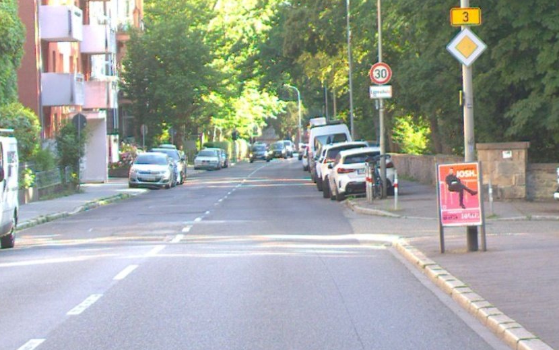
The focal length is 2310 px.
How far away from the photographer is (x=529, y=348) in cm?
1790

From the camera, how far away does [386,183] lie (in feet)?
190

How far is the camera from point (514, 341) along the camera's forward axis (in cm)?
1889

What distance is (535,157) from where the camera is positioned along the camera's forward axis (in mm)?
56048

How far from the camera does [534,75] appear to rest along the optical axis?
59335mm

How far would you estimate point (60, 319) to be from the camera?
67.4 feet

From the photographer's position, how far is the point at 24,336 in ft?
61.8

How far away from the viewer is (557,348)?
17.1m

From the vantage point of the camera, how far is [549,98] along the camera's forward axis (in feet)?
191
